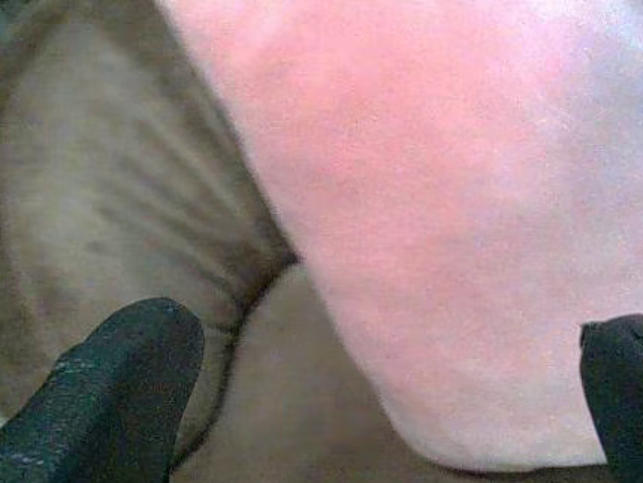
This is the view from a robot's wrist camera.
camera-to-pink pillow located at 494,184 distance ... 11.7 inches.
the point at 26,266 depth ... 19.0 inches.
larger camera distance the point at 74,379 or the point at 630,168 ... The point at 630,168.
